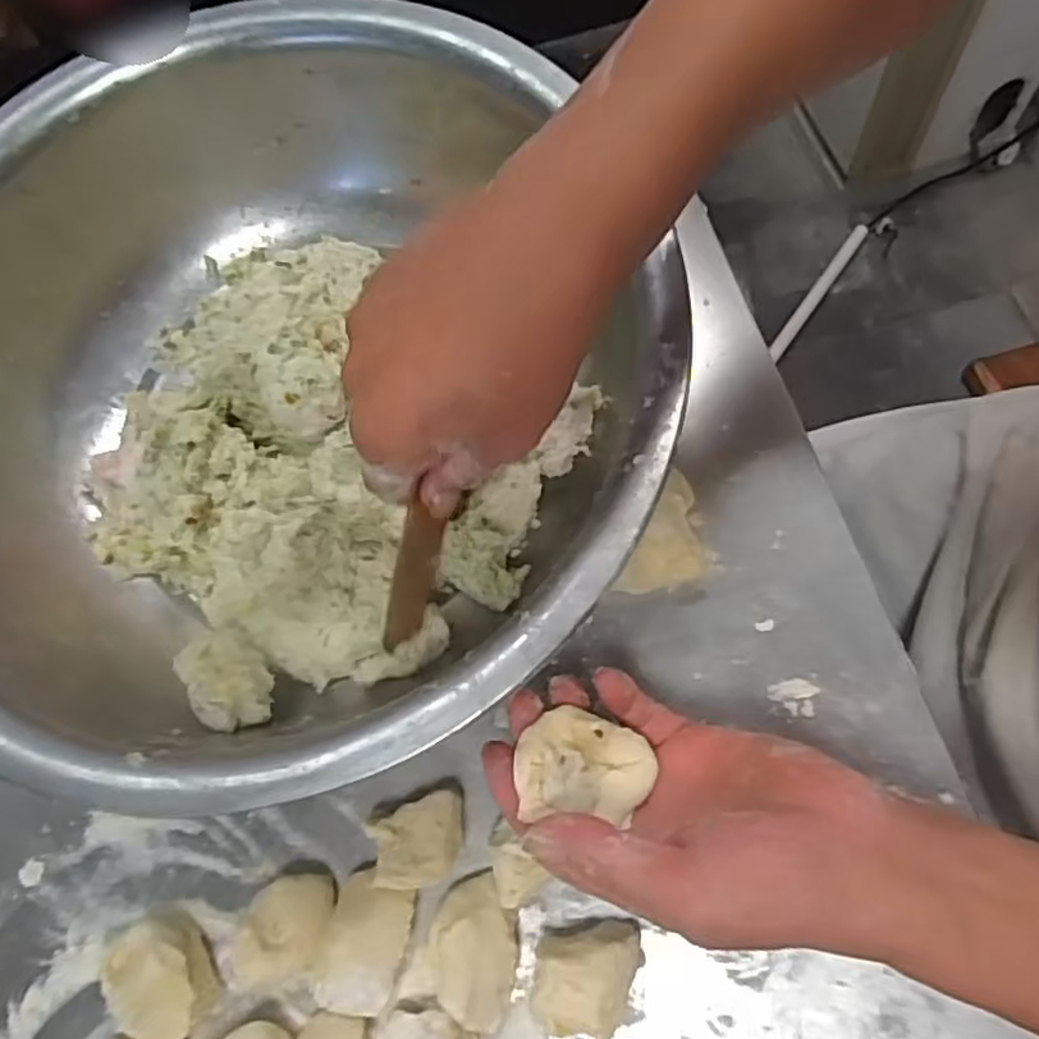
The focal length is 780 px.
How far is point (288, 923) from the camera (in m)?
0.34
